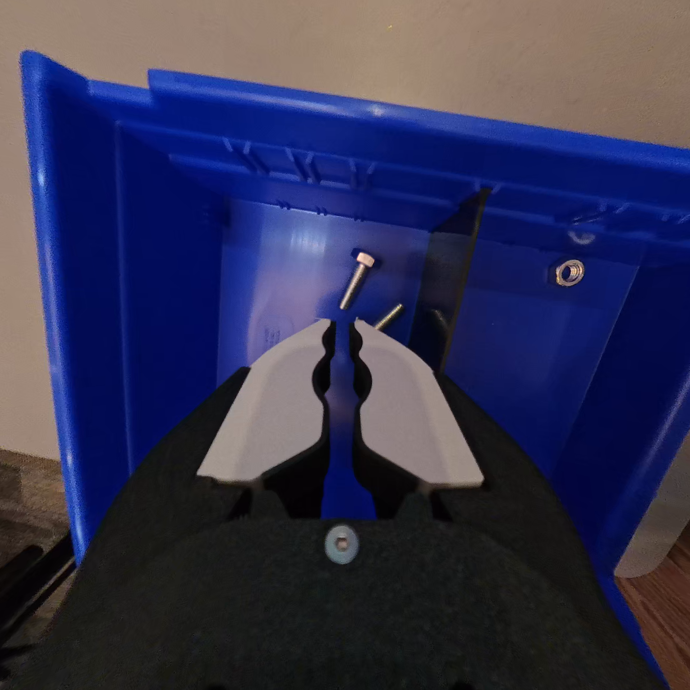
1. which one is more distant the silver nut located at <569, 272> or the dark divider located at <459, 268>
silver nut
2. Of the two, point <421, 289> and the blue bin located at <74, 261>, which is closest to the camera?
blue bin located at <74, 261>
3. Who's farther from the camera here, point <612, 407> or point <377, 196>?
point <612, 407>
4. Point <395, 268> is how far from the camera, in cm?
18.7
